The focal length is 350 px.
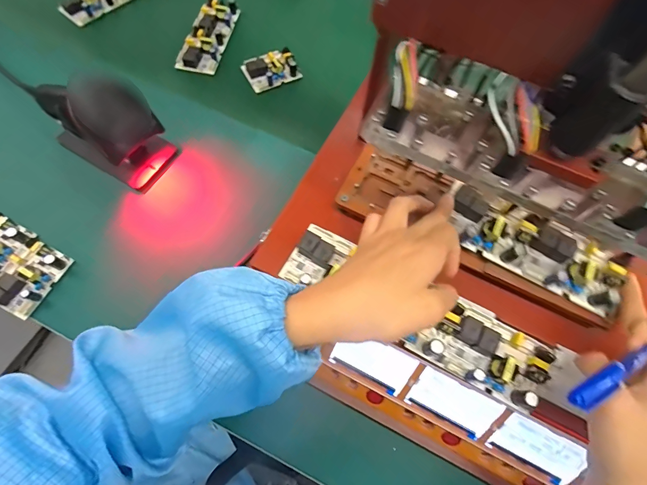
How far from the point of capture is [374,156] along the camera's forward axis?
354 millimetres

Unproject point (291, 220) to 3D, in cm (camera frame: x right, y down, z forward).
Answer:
(-3.2, -2.2, 34.2)

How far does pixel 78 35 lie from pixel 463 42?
0.661m

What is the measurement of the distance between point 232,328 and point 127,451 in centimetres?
14.2

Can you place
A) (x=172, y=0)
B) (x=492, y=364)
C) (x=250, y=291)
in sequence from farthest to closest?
(x=172, y=0)
(x=492, y=364)
(x=250, y=291)

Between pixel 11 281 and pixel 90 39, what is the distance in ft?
1.507

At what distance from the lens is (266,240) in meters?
0.342

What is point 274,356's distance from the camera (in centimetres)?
20.6

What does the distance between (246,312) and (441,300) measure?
4.97 inches

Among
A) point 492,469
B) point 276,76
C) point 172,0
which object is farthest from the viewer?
point 172,0

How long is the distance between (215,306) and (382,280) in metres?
0.107

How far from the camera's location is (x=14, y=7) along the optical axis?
67.6 centimetres

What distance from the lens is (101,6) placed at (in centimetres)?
60.3

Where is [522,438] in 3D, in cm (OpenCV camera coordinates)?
(17.6, 17.4, 30.7)

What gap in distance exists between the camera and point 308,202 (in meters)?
0.349

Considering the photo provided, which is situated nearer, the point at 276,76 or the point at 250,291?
the point at 250,291

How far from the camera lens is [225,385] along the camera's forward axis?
22.8 centimetres

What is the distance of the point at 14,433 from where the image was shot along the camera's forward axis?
232mm

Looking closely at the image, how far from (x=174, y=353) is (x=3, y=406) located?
0.123 m

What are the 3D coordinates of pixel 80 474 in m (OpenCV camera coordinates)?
(-0.163, 0.156, 0.233)

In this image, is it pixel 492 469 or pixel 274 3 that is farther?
pixel 274 3

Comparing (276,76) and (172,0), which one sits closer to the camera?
(276,76)

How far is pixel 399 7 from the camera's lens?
8.79 inches
